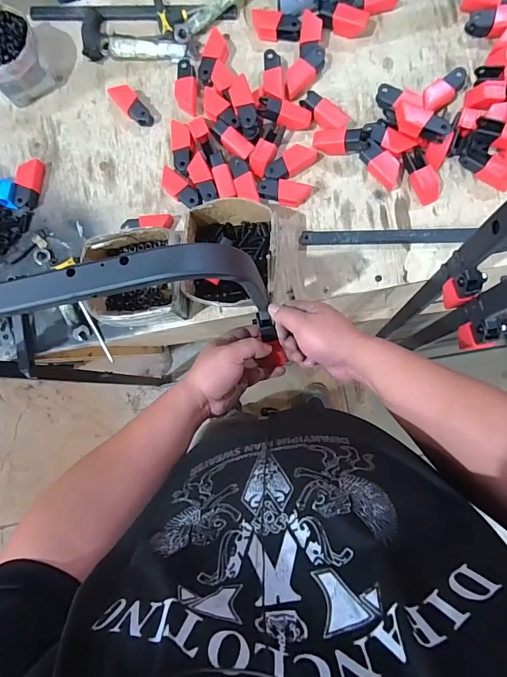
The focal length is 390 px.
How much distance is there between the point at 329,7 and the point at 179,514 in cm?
80.3

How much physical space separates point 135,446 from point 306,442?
0.183 m

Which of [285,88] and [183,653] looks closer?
[183,653]

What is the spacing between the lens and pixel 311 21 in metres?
0.657

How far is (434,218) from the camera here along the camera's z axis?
643 millimetres

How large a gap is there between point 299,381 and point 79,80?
42.53 inches

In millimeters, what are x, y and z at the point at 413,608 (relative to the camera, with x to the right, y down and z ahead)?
(84, 142, 207)

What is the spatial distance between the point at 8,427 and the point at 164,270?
1554mm

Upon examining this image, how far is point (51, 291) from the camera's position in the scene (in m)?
0.353

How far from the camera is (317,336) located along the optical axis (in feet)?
1.475

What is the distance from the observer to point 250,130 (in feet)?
2.115

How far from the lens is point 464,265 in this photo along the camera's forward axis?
49.2cm

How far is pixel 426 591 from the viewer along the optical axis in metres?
0.214

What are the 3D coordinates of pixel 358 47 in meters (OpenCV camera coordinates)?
(0.181, -0.500, 0.675)

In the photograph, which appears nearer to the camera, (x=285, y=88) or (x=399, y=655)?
(x=399, y=655)

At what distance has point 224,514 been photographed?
0.959 ft

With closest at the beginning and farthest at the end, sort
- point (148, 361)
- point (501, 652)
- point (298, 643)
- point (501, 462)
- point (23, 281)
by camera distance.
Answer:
point (501, 652) < point (298, 643) < point (501, 462) < point (23, 281) < point (148, 361)

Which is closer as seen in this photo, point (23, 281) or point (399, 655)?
point (399, 655)

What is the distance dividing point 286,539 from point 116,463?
0.675 ft

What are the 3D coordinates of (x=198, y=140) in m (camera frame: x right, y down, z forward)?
(-0.092, -0.335, 0.664)

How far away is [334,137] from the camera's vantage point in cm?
63.9

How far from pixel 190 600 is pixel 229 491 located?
0.093 m

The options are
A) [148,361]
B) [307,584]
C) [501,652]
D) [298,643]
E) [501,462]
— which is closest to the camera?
[501,652]
